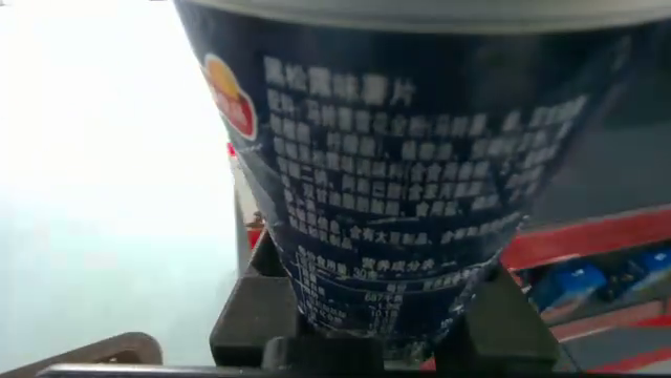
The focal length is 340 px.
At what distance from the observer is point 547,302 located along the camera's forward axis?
43.7 cm

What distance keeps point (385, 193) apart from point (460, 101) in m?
0.014

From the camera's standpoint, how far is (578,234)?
1.343 ft

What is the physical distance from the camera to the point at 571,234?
40.5cm

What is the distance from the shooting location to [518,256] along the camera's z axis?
1.269 ft

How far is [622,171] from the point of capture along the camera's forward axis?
19.58 inches

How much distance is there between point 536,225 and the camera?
39.3 cm

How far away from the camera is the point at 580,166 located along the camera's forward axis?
493mm

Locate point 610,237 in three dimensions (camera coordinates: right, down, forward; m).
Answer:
(0.348, 0.057, 0.434)

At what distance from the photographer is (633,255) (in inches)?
18.02

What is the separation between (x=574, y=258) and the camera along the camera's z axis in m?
0.426

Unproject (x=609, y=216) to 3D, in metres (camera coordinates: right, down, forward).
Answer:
(0.337, 0.030, 0.421)

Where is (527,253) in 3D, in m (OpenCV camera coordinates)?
(0.219, 0.070, 0.392)

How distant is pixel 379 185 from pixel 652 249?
0.595 meters
